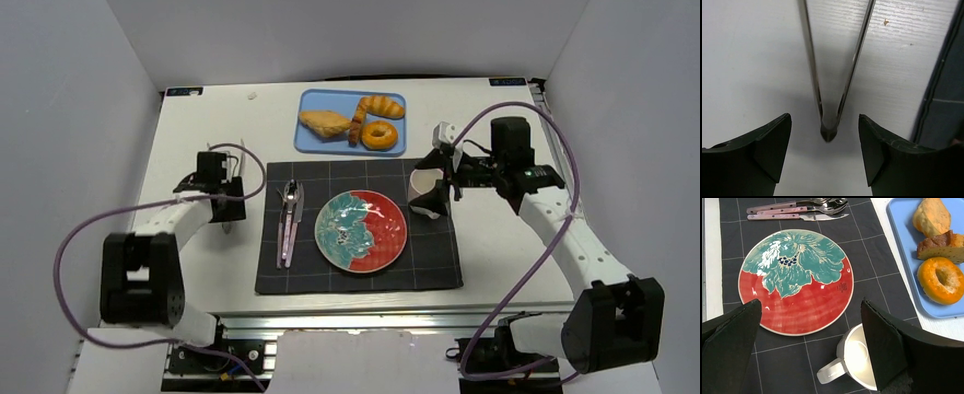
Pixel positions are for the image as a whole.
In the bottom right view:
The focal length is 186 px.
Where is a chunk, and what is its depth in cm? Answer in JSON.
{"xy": [932, 213], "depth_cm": 39.2}
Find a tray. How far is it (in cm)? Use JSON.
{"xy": [904, 247], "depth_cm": 41.0}
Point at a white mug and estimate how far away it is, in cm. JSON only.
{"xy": [856, 360], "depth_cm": 32.0}
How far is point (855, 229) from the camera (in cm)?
42.9
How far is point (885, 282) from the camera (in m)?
0.387
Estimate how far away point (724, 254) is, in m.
0.386
